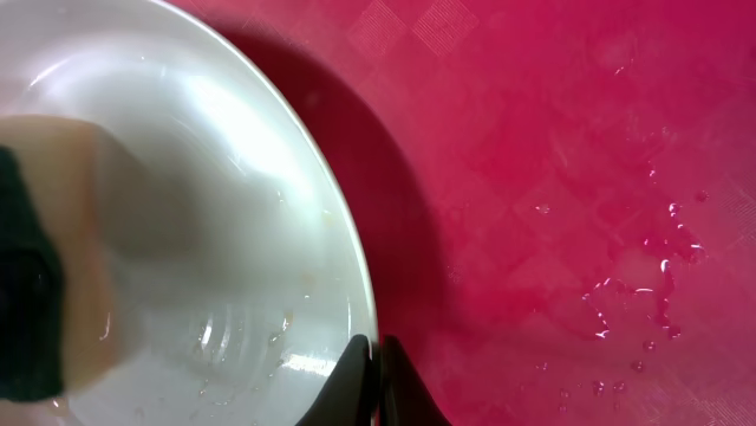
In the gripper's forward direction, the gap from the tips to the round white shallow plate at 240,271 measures 27 mm.
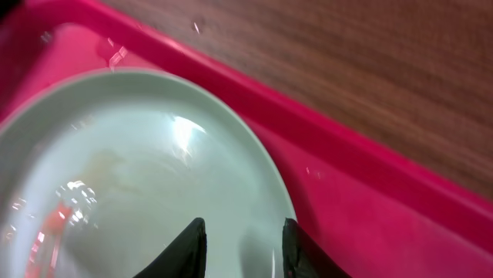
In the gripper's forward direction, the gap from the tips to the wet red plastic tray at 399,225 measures 12 mm.
